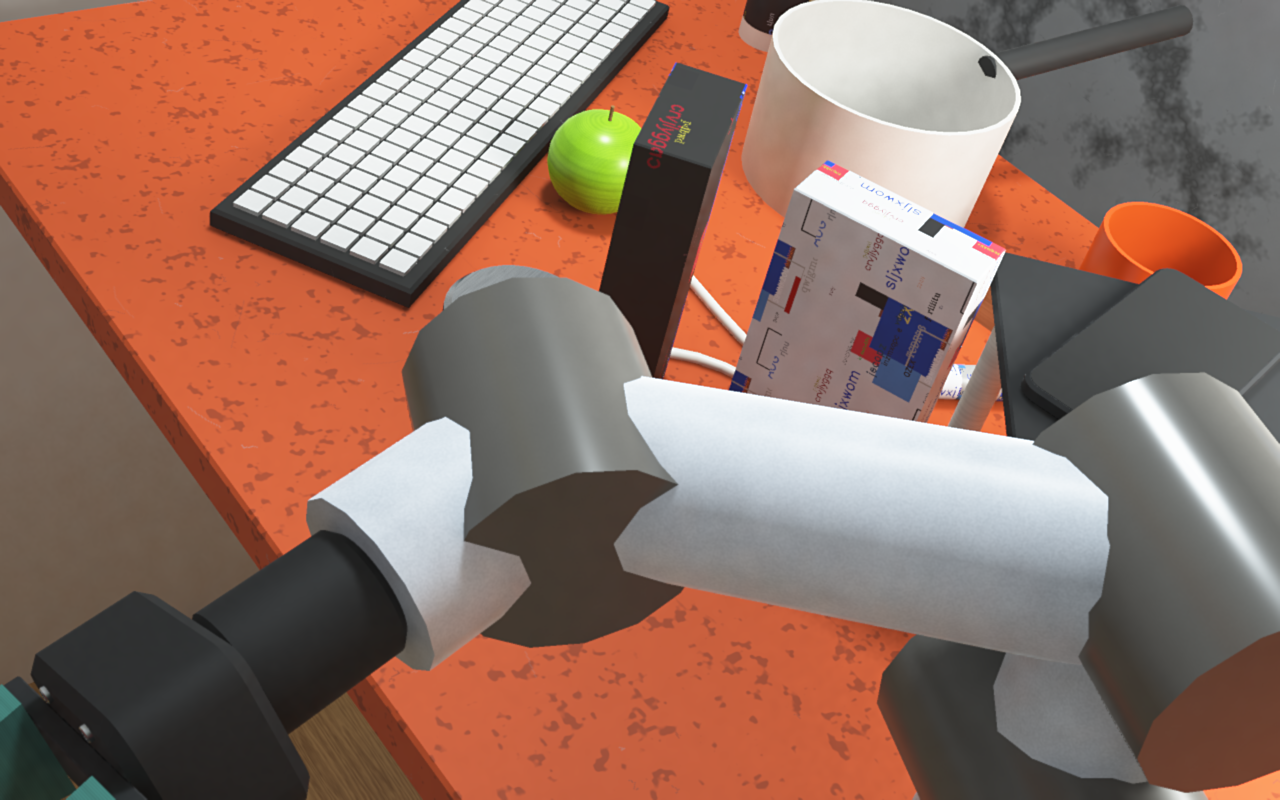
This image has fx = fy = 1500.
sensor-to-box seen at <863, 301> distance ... 69.7 cm
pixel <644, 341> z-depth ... 74.1 cm
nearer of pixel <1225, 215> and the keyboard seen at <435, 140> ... The keyboard seen at <435, 140>
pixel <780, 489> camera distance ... 42.0 cm
